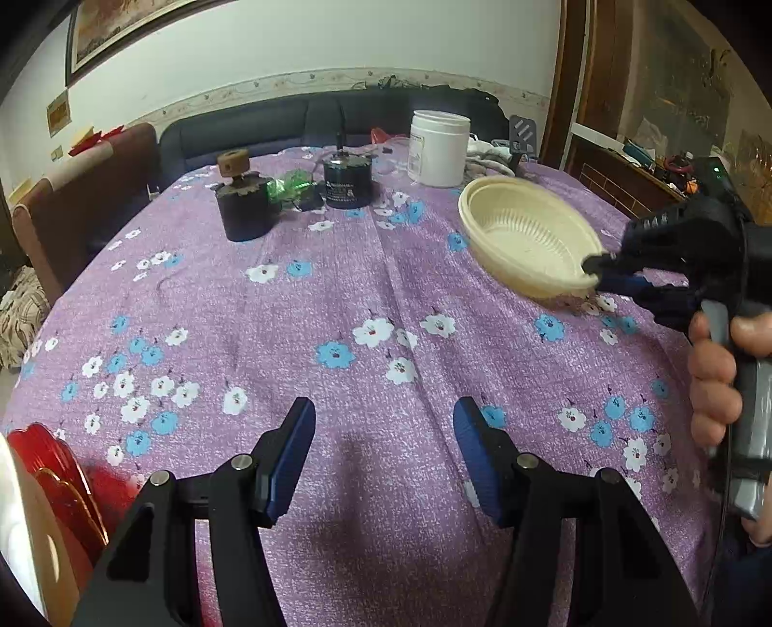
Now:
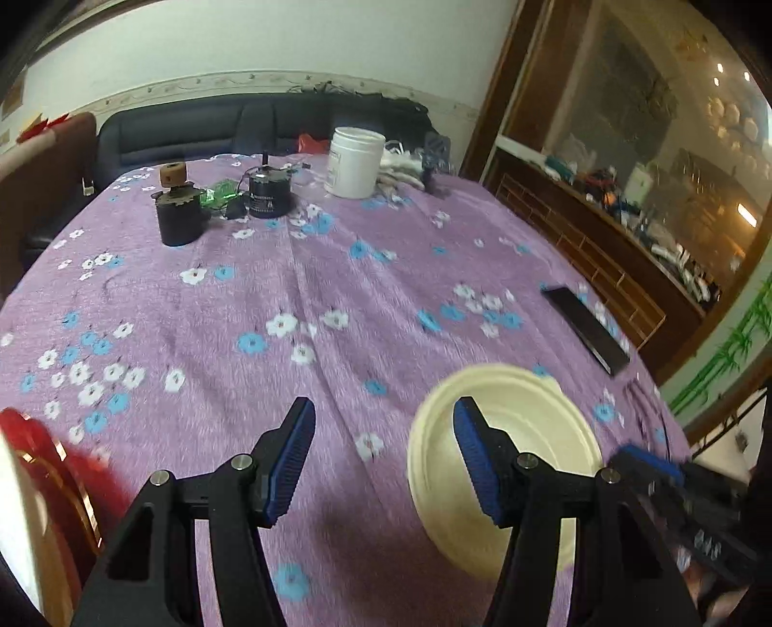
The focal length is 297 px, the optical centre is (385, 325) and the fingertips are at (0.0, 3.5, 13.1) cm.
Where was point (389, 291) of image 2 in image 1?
[498, 290]
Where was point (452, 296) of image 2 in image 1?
[567, 297]
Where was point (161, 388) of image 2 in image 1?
[218, 409]
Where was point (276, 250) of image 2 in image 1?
[361, 242]
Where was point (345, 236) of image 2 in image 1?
[439, 225]
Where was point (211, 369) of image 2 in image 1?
[282, 387]
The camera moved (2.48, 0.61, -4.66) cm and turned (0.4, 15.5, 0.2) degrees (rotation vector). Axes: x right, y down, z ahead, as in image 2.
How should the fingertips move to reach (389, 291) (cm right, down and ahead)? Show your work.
Match in image 1: (498, 290)
Lens distortion: too large to triangulate
Depth ≈ 29.2 cm
Right of the camera = (x - centre x) × depth / focal length = (389 - 385) × 29.2 / 297 = 0.4 cm
Down from the camera = (y - centre y) × depth / focal length = (291 - 325) × 29.2 / 297 = -3.3 cm
From the fingertips = (right, down, depth) - fingertips = (0.4, -3.3, 29.2) - (0.0, 3.5, 13.1) = (0.4, -6.8, 16.1) cm
Between the fingers? no
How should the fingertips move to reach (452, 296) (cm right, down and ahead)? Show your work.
Match in image 1: (567, 297)
Lens distortion: too large to triangulate
Depth ≈ 32.4 cm
Right of the camera ≈ 7.5 cm
Down from the camera ≈ -3.2 cm
From the fingertips = (right, down, depth) - fingertips = (7.5, -3.2, 32.4) - (0.0, 3.5, 13.1) = (7.5, -6.7, 19.3) cm
Between the fingers? no
